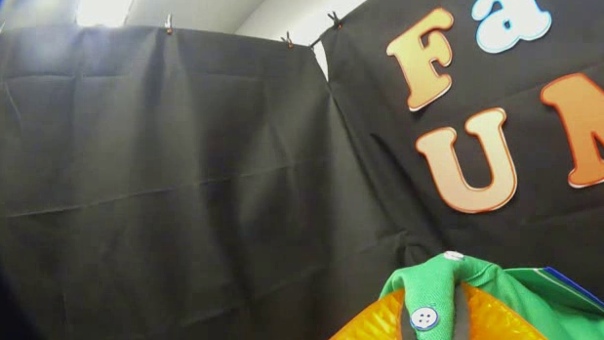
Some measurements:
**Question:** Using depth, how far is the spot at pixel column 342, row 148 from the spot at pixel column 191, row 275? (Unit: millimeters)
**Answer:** 729 millimeters

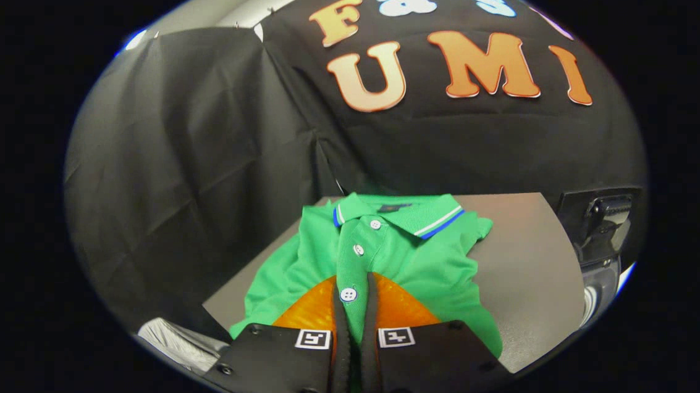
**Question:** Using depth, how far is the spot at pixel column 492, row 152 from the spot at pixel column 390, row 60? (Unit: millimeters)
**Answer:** 567 millimeters

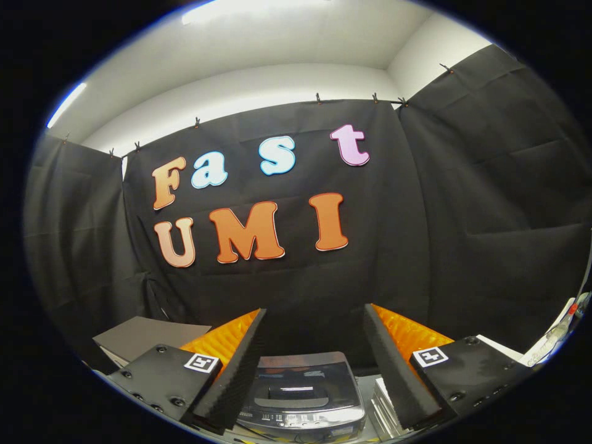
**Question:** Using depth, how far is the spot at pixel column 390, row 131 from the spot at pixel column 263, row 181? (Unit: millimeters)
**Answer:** 877 millimeters

